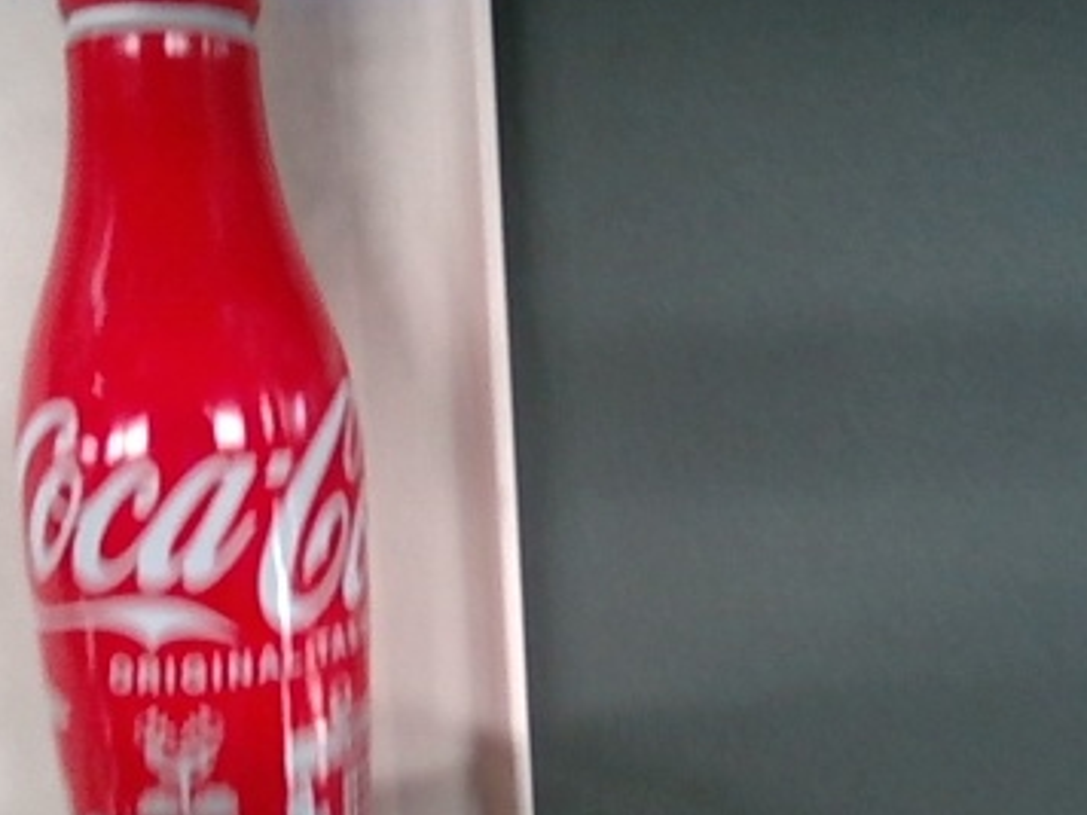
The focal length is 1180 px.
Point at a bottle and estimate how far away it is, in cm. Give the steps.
Pixel: (190, 444)
Edges: (24, 516), (362, 488)
Apparent size = sqrt((362 - 24)^2 + (516 - 488)^2) = 339 px
True size ≈ 4.9 cm
Distance = focal length * true size / apparent size = 1180 * 4.9 / 339 = 17.1 cm
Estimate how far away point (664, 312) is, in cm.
21.3
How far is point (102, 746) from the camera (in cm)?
16.9
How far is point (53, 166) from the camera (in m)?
0.201
